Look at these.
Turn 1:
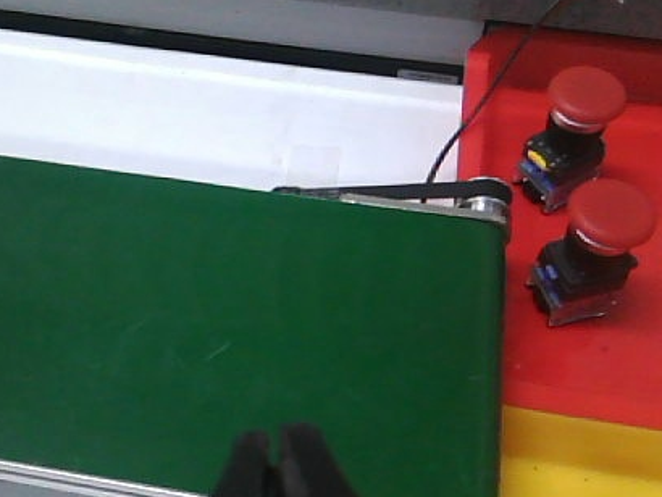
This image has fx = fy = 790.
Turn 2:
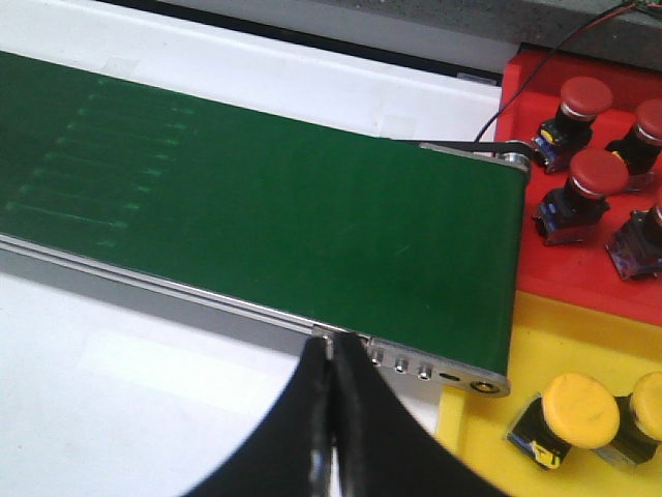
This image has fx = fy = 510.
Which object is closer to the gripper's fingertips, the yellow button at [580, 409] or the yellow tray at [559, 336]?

The yellow button

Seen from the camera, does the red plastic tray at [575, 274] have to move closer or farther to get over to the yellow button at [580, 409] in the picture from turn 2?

Closer

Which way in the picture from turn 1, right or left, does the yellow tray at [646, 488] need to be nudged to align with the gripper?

Left

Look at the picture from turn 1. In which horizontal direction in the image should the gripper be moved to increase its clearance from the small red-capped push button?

Left

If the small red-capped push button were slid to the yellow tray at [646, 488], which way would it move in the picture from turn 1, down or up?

Down

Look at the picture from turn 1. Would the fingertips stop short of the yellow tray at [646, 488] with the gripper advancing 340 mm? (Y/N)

N

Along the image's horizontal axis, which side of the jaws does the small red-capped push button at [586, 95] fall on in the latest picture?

Right

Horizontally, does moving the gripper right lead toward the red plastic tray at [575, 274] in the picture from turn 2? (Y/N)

Y

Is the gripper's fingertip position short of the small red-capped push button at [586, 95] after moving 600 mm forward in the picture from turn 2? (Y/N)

N

